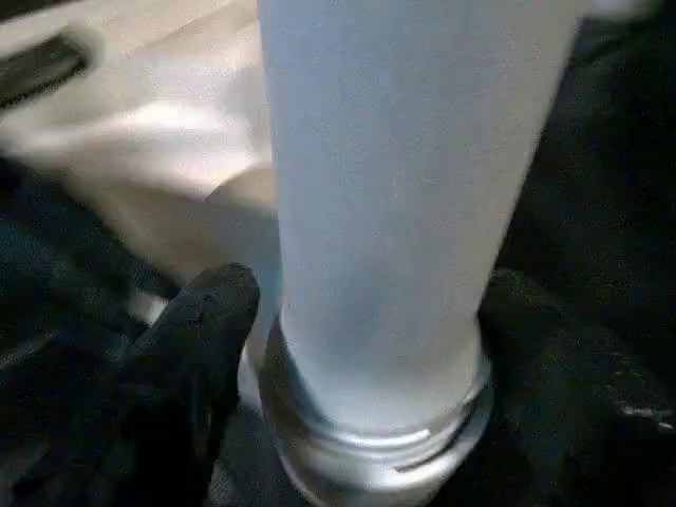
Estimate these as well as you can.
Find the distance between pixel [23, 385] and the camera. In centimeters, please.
~13.7 centimeters

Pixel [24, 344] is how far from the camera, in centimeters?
~14.7 centimeters

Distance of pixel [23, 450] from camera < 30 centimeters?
yes

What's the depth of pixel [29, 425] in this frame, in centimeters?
~12.8 centimeters

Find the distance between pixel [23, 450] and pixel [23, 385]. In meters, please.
~0.024 meters

